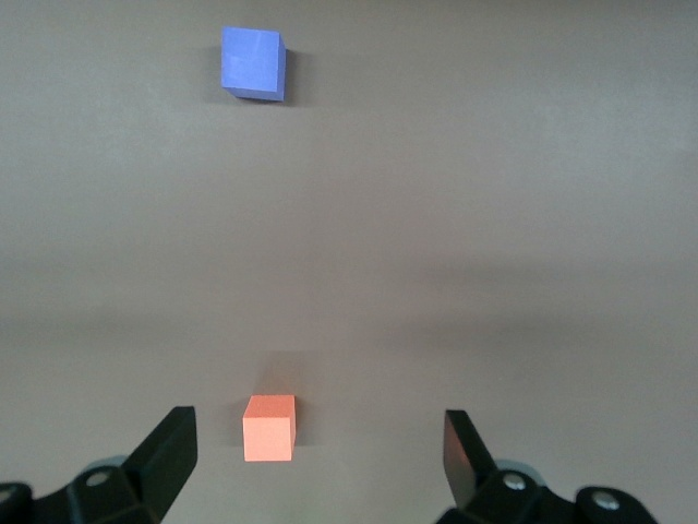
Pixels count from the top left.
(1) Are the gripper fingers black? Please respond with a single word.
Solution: Yes
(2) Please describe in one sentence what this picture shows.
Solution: The picture shows a blue block and an orange block resting apart on a plain grey surface, with two black gripper fingers visible at the bottom edge.
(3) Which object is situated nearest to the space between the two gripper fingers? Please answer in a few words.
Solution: The orange block
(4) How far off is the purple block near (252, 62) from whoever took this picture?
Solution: 44.7 centimeters
